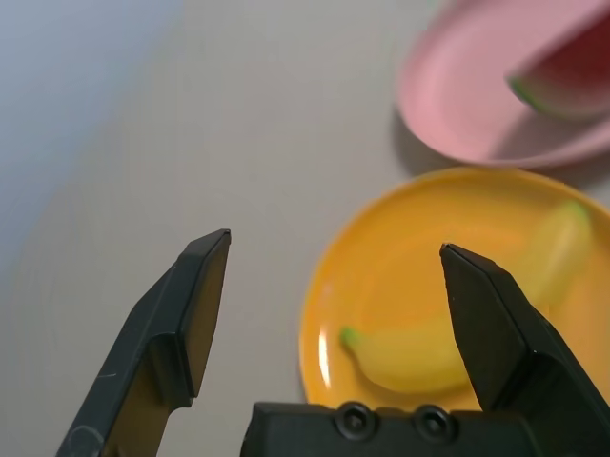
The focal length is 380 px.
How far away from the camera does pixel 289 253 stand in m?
0.316

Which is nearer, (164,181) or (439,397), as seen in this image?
(439,397)

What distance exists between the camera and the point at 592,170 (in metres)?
0.206

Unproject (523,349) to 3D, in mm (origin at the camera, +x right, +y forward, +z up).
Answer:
(46, 78, -25)

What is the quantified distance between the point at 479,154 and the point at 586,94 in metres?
0.060

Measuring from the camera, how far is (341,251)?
0.862ft

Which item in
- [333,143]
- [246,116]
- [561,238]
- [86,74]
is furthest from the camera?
[86,74]

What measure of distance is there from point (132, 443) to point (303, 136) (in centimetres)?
33.0

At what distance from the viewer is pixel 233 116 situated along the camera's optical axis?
469 mm

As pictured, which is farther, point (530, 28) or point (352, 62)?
point (352, 62)

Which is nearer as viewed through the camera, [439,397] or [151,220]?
[439,397]

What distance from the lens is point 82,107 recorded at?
625 mm

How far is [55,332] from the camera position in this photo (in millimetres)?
508

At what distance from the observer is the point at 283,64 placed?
450 mm

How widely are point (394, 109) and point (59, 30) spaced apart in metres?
0.566

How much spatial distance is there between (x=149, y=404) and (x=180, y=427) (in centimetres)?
27.7

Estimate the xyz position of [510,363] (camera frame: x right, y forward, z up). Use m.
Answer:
(0.046, 0.083, -0.029)

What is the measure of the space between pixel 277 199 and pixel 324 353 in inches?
6.26

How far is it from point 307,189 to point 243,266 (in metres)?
0.090

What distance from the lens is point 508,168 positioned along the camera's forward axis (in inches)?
8.58

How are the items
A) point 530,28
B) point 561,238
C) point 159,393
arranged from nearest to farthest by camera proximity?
point 159,393, point 561,238, point 530,28

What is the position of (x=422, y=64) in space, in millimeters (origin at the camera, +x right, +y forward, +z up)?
(95, 298, 134)

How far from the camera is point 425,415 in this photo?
0.061 meters
